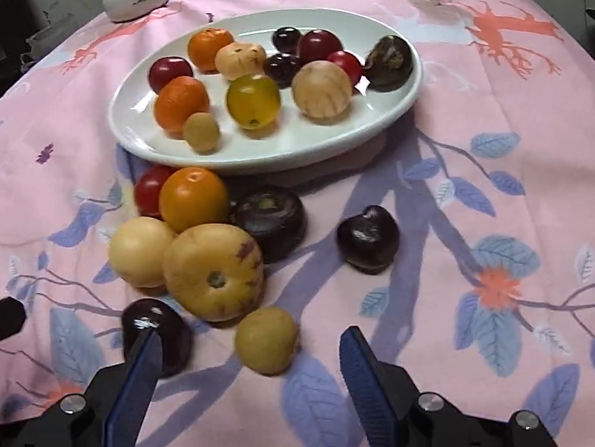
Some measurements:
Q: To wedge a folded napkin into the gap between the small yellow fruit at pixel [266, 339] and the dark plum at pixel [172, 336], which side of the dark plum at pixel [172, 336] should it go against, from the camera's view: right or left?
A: right
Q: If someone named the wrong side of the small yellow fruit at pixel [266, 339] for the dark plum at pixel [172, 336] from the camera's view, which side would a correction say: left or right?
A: left
